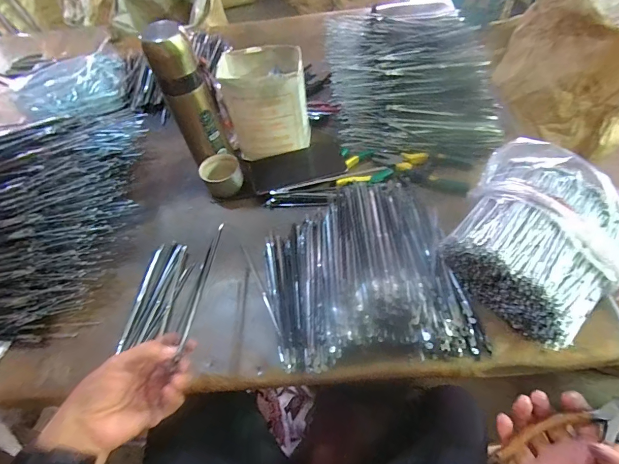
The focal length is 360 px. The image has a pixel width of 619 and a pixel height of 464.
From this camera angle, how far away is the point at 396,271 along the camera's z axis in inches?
16.19

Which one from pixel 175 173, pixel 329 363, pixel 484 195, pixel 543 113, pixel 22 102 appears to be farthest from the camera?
pixel 543 113

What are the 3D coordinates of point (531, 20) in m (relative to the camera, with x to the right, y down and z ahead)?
(0.586, -0.556, 0.928)

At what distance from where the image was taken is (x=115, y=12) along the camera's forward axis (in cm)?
116.2

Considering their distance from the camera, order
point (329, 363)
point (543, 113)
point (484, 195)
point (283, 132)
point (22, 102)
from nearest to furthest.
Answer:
point (329, 363), point (484, 195), point (283, 132), point (22, 102), point (543, 113)

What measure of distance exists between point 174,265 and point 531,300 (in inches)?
18.13

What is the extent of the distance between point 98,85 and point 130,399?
64.2cm

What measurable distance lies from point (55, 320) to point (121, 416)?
233 millimetres

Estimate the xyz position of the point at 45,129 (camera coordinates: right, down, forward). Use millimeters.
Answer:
(-381, -149, 528)

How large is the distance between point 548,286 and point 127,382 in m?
0.429

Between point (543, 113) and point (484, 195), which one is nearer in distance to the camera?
point (484, 195)

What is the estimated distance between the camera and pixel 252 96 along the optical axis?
52.1 cm

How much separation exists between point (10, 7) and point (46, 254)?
130.9 centimetres

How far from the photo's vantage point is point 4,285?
18.58 inches

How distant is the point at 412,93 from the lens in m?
0.588

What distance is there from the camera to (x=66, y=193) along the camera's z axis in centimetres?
49.6

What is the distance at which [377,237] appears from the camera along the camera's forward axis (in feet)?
1.487

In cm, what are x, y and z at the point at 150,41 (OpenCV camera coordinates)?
(-19.4, -23.3, 44.4)

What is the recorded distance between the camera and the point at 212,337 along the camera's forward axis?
47.3 centimetres

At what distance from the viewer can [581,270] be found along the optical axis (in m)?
0.389

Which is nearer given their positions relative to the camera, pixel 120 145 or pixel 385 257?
pixel 385 257

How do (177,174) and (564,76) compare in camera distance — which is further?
(564,76)

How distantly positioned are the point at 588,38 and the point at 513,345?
758 mm
